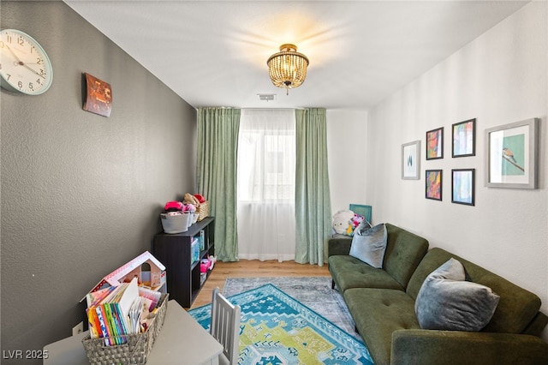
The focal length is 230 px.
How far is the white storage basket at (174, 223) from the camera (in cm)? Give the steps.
Opposite edges: (161, 224), (191, 222)
Physical size: about 34.5 cm
Apparent size = sqrt((191 - 161)^2 + (224 - 222)^2) = 30 px
Distance = focal length * physical size / apparent size = 230 * 34.5 / 30 = 264.5 cm
